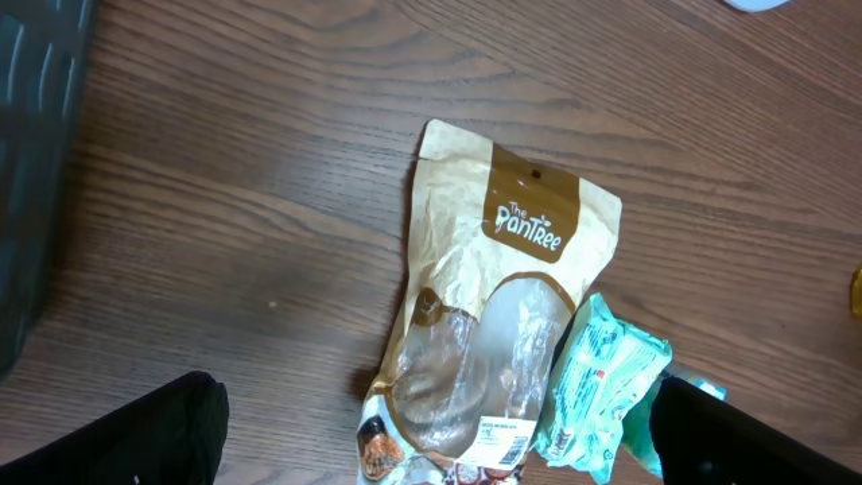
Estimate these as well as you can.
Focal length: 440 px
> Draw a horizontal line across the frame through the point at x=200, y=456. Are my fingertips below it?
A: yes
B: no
B: no
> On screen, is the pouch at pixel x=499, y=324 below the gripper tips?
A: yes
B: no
B: no
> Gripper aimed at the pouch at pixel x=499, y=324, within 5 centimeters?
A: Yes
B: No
B: No
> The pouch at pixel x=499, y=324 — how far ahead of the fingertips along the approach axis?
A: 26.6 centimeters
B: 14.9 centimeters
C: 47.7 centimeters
B: 14.9 centimeters
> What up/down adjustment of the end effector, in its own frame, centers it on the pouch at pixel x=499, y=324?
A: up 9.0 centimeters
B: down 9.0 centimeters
B: down 9.0 centimeters
